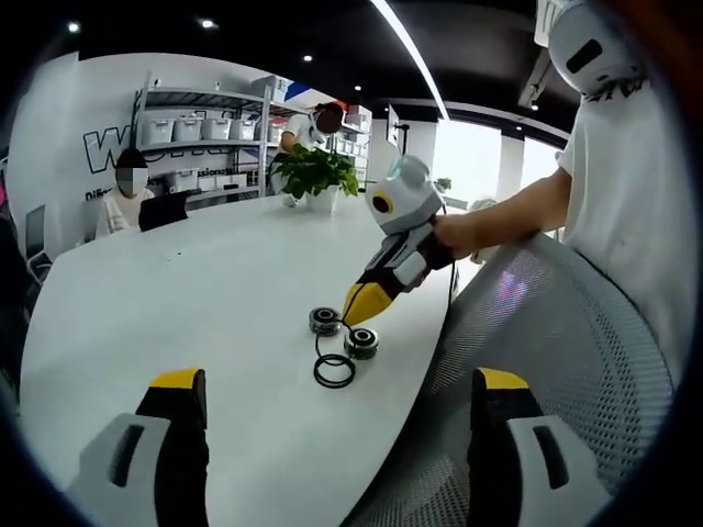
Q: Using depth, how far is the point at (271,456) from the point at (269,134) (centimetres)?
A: Best guess: 303.4 cm.
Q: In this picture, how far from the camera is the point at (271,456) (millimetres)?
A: Somewhere near 138 mm.
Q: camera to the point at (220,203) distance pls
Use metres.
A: Somewhere near 2.572 m.
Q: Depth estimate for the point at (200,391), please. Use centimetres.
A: Around 8.1 cm.
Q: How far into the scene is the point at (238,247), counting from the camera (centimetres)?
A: It's about 55.0 cm away.
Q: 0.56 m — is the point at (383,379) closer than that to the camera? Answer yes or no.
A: yes
